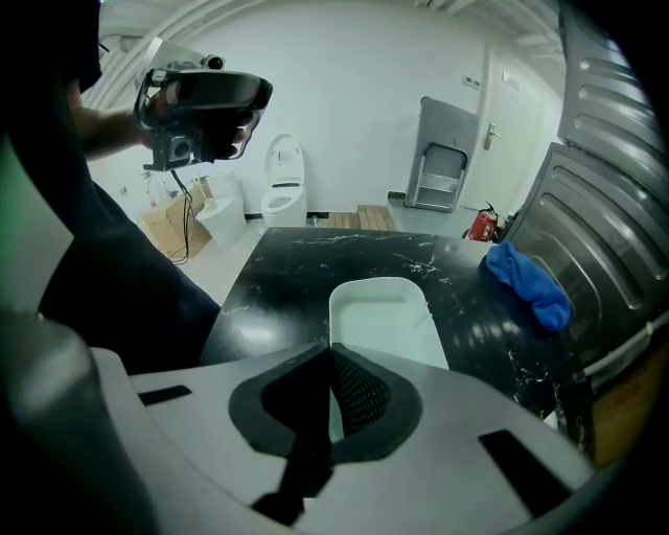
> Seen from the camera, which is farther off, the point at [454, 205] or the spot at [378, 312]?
the point at [454, 205]
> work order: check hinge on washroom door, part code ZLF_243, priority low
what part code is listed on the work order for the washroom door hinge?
the part code listed is ZLF_243.
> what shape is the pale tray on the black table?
rectangular with rounded corners
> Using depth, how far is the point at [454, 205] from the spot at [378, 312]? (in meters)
2.19 metres
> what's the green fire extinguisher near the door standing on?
it's red, not green, and it's on the floor
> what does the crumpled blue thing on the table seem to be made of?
it looks like it's made of soft cloth.
